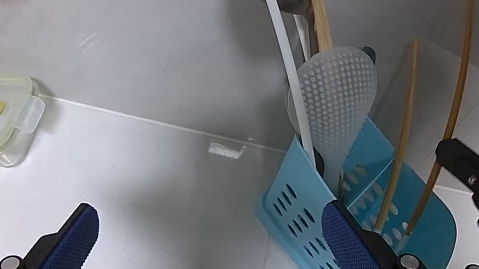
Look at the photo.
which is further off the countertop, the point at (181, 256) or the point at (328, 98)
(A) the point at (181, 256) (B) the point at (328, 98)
B
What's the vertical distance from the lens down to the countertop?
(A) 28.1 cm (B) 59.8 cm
A
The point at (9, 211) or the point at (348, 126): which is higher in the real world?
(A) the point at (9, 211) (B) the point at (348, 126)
B
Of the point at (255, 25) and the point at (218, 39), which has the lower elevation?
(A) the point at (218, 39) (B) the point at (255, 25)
A
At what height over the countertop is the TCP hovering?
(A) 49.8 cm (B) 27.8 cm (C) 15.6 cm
C
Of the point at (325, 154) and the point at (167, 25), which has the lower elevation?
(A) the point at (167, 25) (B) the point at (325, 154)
B
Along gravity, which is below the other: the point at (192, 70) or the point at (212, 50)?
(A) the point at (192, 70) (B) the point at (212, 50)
A
